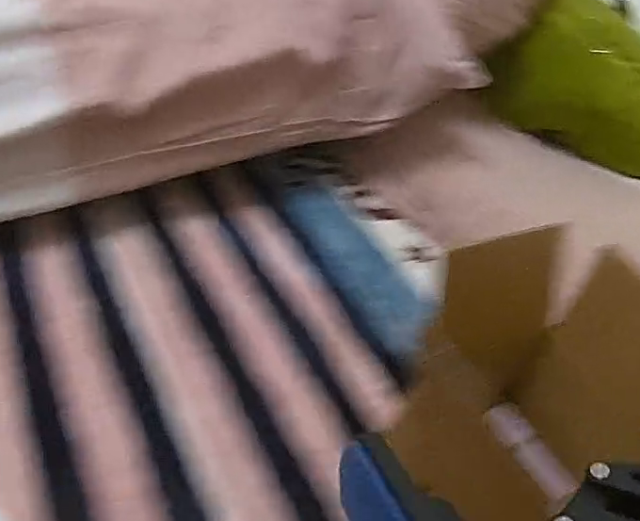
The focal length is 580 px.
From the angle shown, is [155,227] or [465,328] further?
[155,227]

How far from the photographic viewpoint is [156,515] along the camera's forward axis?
0.984 ft

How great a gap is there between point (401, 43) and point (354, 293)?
25.9 centimetres

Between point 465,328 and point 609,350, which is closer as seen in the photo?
point 465,328

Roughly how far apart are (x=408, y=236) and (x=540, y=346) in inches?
9.74

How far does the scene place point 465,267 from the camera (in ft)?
0.980

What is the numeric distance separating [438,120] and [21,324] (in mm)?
525

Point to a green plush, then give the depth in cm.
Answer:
[602, 90], 64.9 cm

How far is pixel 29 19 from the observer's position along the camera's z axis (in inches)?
16.41

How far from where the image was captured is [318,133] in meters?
0.585

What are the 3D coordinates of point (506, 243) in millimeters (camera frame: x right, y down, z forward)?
(107, -10, 318)

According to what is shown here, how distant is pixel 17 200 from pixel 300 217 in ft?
0.916

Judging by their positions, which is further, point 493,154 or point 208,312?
point 493,154

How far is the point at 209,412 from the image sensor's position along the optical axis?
37.0 cm

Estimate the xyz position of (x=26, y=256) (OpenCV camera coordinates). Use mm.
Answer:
(-242, -5, 436)

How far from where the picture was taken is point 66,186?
1.473 feet

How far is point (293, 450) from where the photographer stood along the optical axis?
0.367 metres

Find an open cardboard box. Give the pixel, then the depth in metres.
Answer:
(574, 394), 0.367 metres

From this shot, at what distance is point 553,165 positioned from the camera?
67.8 centimetres
